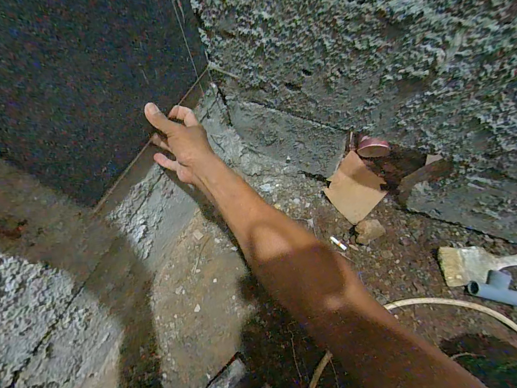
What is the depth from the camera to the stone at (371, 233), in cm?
56.6
